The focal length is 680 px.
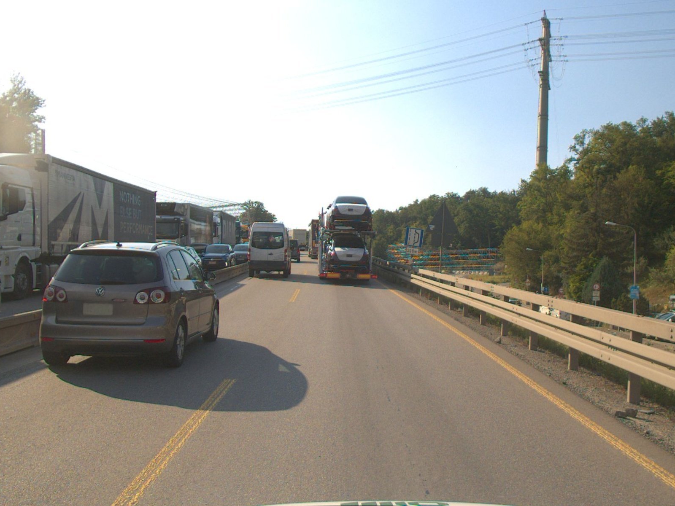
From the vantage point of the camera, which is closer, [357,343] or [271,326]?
[357,343]

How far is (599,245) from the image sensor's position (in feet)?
205

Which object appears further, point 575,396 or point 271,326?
point 271,326

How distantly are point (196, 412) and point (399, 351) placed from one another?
4.60 m

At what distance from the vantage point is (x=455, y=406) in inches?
267

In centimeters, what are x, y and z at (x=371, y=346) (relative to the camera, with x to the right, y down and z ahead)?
(56, 146, 1115)

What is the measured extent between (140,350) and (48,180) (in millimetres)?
14780

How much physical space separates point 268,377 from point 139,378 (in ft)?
4.99

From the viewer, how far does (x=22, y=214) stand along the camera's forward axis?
1902 cm

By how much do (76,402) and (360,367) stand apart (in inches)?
142

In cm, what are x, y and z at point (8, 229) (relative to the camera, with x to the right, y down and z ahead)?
(-864, -58, 1819)

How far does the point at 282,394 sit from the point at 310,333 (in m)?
5.41

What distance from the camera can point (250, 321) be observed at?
1463 cm

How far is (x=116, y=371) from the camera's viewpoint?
28.0ft

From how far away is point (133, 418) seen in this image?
6277mm

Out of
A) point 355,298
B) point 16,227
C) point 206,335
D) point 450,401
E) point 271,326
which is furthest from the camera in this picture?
point 355,298

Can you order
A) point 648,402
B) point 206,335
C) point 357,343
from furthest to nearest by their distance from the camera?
1. point 357,343
2. point 206,335
3. point 648,402

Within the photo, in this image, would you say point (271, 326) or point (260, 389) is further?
point (271, 326)

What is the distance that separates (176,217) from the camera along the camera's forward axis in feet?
129

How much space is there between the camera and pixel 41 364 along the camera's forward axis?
8068 millimetres

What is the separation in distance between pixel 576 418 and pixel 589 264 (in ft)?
200

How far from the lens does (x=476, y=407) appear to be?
680 centimetres

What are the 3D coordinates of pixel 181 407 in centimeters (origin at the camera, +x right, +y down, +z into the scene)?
(-152, 143, 670)
